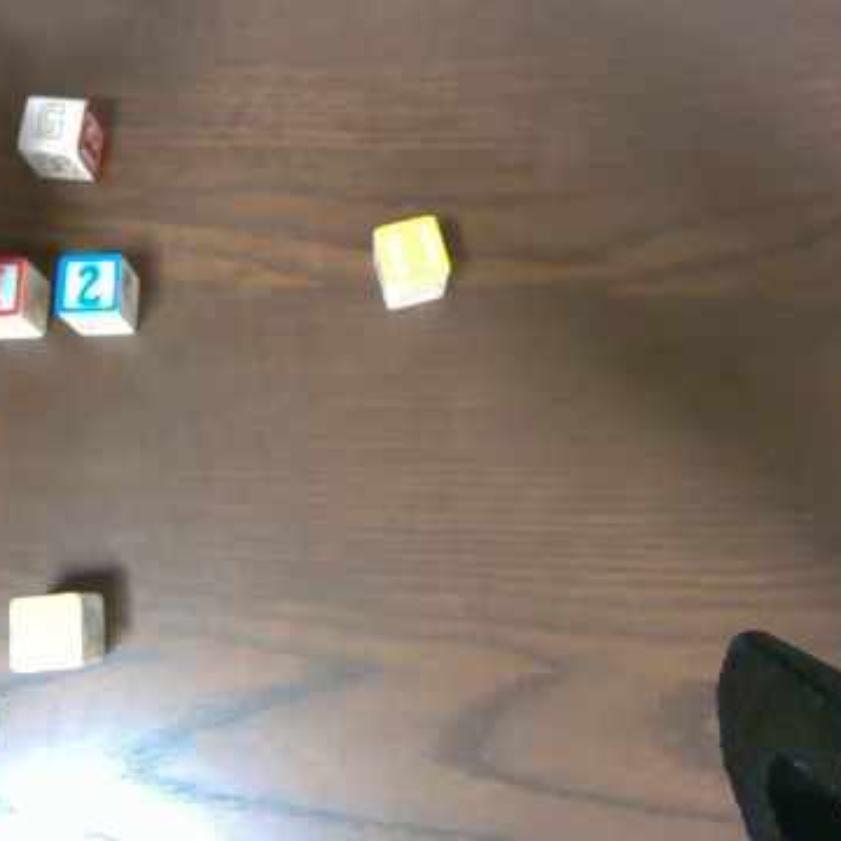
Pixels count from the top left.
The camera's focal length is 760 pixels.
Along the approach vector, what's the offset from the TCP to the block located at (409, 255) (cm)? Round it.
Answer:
28 cm
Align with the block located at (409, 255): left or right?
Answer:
right
